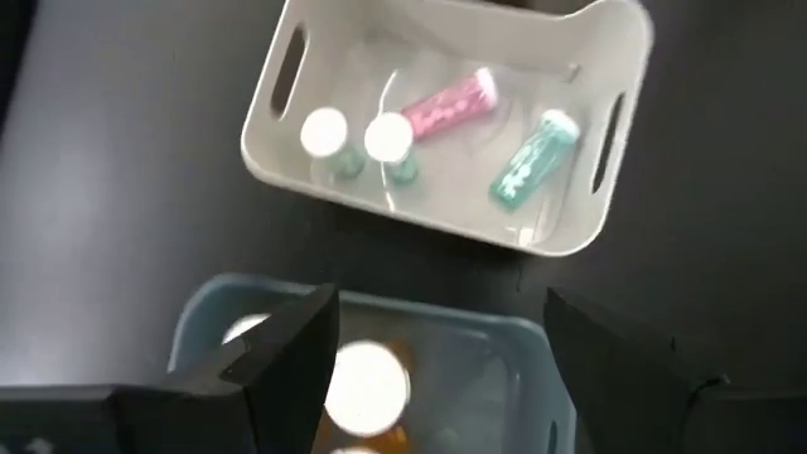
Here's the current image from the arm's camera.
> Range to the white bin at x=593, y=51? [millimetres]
239 millimetres
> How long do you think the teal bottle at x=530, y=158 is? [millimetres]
66 millimetres
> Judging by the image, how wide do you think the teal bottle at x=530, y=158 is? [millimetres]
26 millimetres
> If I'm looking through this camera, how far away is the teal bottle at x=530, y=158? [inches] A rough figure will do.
10 inches
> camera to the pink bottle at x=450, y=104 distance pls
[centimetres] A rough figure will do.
27 centimetres
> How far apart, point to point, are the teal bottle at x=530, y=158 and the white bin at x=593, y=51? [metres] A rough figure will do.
0.07 metres
